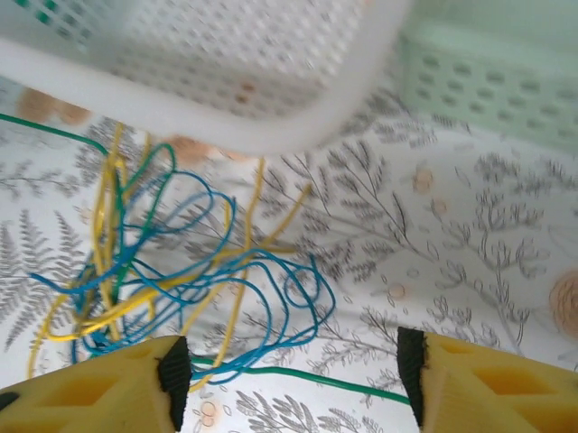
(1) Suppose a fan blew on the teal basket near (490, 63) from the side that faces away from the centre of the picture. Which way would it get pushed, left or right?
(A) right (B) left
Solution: B
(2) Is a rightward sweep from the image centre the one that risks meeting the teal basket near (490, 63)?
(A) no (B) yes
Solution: B
